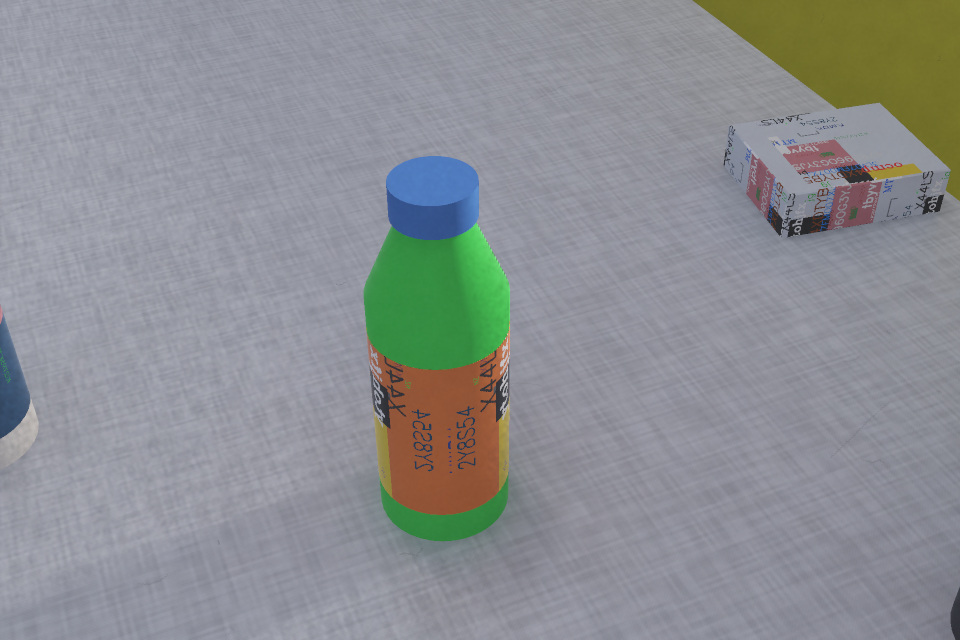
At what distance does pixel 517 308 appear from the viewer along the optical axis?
0.577m

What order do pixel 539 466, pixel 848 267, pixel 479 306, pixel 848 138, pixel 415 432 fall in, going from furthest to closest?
pixel 848 138, pixel 848 267, pixel 539 466, pixel 415 432, pixel 479 306

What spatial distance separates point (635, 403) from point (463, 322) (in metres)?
0.146

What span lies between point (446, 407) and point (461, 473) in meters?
0.034

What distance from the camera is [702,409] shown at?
1.711 ft

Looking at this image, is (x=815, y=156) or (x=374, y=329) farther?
(x=815, y=156)

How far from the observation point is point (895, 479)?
0.489 metres

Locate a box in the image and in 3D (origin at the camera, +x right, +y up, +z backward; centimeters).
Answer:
(834, 169), at (18.0, 7.6, -61.9)

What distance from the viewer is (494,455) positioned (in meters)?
0.450

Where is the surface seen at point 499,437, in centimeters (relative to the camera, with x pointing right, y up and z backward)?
(0.7, -4.3, -44.8)

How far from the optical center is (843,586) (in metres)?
0.447

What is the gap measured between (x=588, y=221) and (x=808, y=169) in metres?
0.114

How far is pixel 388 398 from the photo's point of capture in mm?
429

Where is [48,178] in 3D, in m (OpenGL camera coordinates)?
(-0.237, 0.078, -0.670)

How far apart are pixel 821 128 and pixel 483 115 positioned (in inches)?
7.62

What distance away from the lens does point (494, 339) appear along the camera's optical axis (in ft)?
1.362

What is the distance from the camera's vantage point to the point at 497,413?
0.439m

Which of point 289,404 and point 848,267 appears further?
point 848,267
